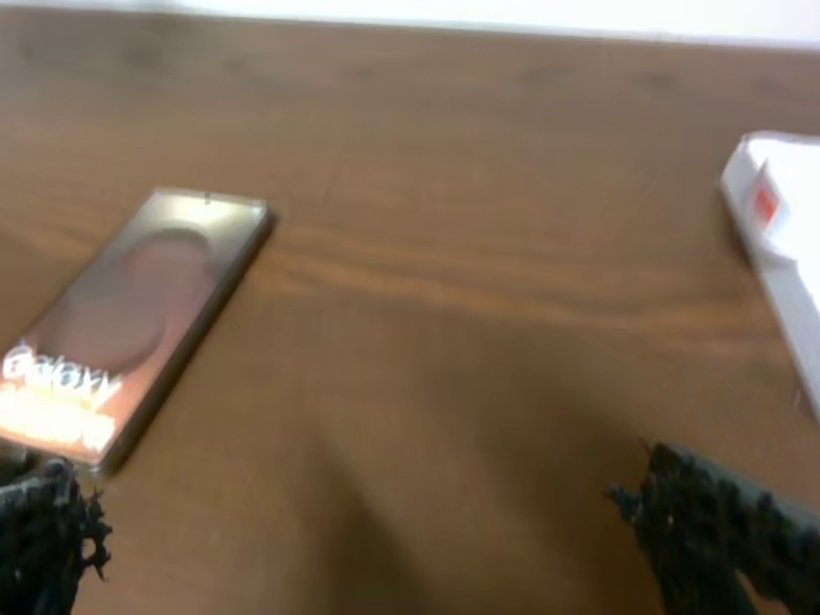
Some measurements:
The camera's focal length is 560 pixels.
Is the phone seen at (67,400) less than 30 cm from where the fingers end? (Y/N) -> Y
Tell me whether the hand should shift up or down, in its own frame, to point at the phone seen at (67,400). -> down
